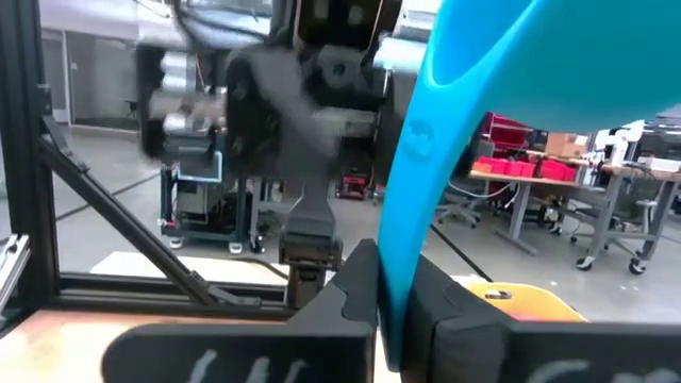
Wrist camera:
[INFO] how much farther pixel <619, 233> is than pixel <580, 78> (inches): 120
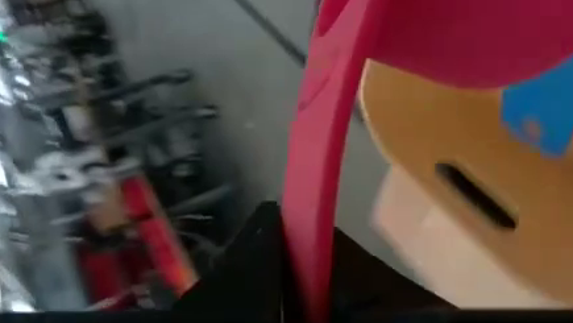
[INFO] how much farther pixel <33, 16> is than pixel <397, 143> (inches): 166
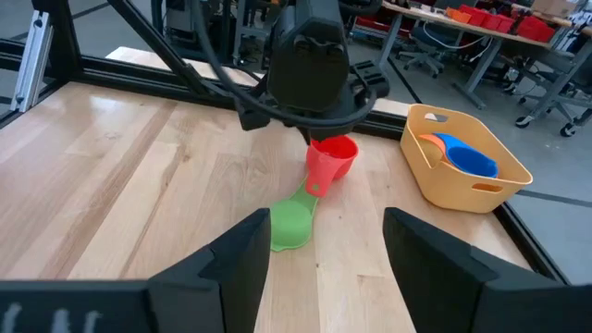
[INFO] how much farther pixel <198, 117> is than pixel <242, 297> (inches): 17
